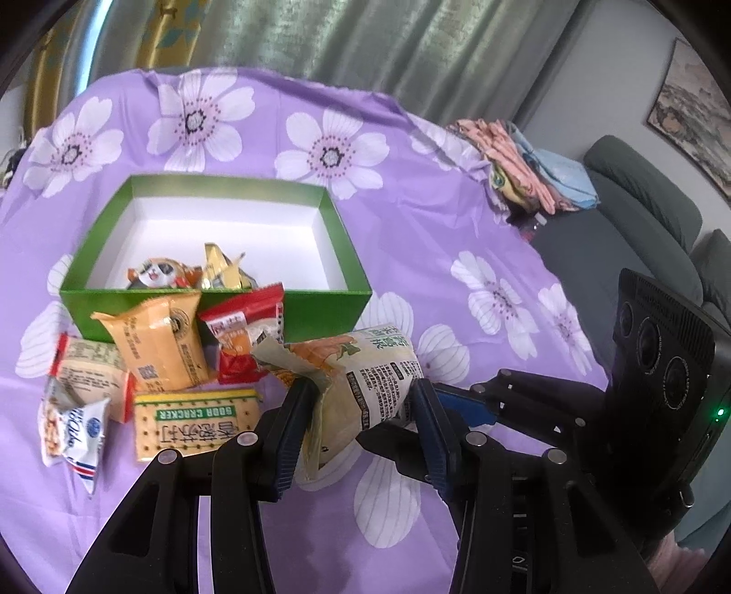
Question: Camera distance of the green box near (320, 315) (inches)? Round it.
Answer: 9

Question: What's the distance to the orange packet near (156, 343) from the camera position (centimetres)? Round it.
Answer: 15

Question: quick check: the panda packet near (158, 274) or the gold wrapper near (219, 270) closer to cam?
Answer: panda packet

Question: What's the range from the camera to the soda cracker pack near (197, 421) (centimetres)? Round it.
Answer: 16

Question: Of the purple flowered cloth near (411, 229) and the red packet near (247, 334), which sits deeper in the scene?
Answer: purple flowered cloth

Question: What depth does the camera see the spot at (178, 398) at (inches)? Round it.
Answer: 7

